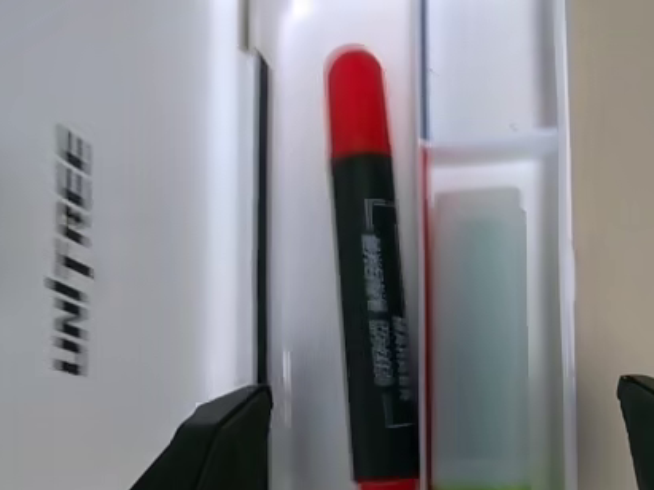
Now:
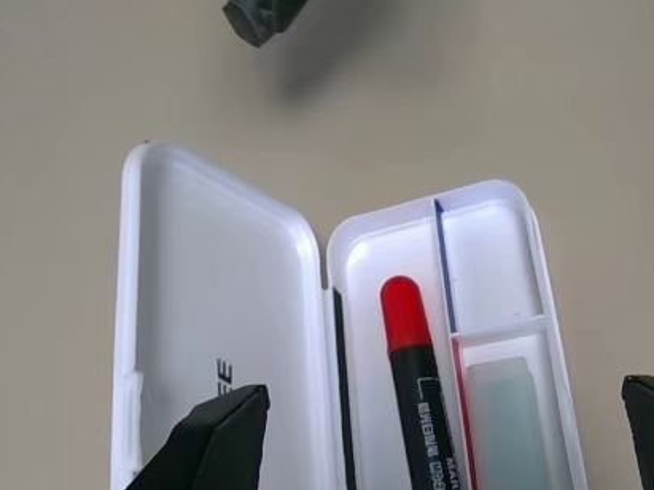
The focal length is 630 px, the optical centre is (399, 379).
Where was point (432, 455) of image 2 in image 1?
[374, 310]
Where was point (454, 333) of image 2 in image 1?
[425, 141]
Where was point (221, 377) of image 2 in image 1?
[67, 158]
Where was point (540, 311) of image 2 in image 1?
[549, 122]
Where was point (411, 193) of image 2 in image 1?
out of view
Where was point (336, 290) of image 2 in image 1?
[262, 56]
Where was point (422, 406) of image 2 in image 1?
[368, 240]
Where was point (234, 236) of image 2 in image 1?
out of view
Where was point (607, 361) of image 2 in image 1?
[626, 210]
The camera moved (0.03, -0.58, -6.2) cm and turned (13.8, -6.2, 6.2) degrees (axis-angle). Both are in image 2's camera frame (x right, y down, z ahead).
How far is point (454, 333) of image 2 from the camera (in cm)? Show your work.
In image 1: (425, 141)
Lens distortion: small
Corrected for the turn = (425, 141) rotated by (-13.8, 6.2, -6.2) degrees = (474, 297)
Parallax in y = 297 - 333 = -36 px
Pixels from centre = 297 - 379 = -82 px
Depth = (focal length * move down - pixels from centre * move ahead) / parallax = (630 * (-0.58) - (-82) * (-6.2)) / (-36) = (-365.4 - 508.4) / (-36) = -873.8 / (-36) = 24.3 cm
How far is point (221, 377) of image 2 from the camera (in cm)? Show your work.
In image 1: (67, 158)
Lens distortion: small
Corrected for the turn = (67, 158) rotated by (-13.8, 6.2, -6.2) degrees = (150, 354)
Parallax in x = 150 - 221 = -71 px
Pixels from centre = 150 - 399 = -249 px
Depth = (focal length * move right - pixels from centre * move ahead) / parallax = (630 * 0.03 - (-249) * (-6.2)) / (-71) = (18.9 - 1543.8) / (-71) = -1524.9 / (-71) = 21.5 cm
